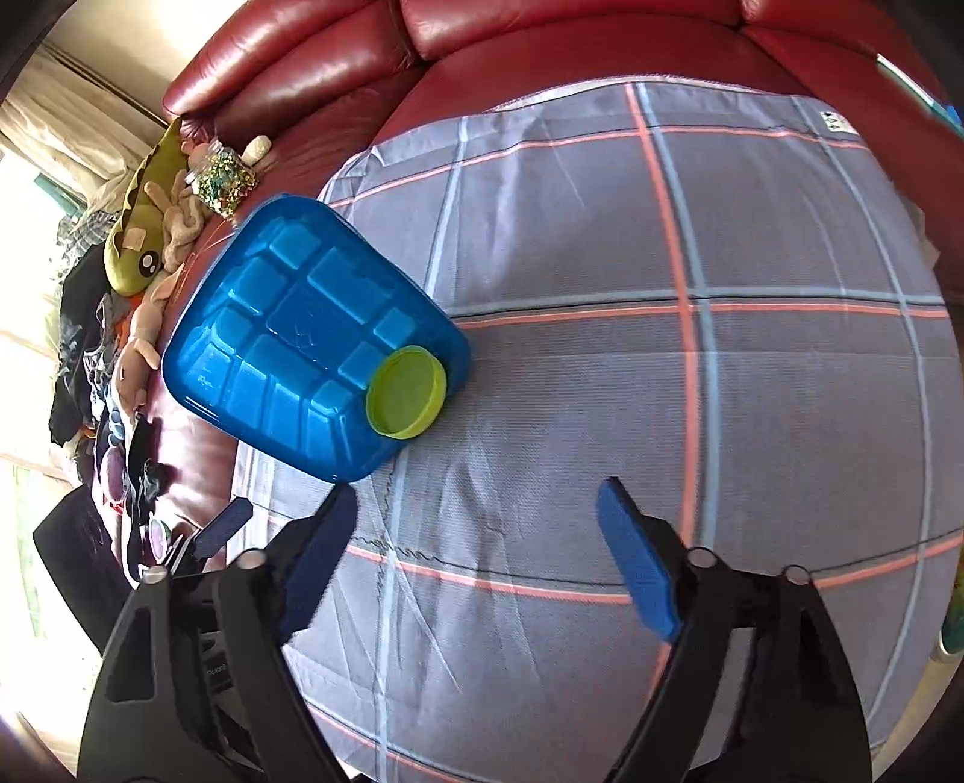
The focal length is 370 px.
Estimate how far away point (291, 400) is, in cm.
22.2
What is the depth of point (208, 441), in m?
0.38
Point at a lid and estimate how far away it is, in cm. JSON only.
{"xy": [407, 392], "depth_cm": 21.5}
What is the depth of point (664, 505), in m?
0.16
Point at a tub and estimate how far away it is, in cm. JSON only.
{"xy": [290, 338], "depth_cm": 20.5}
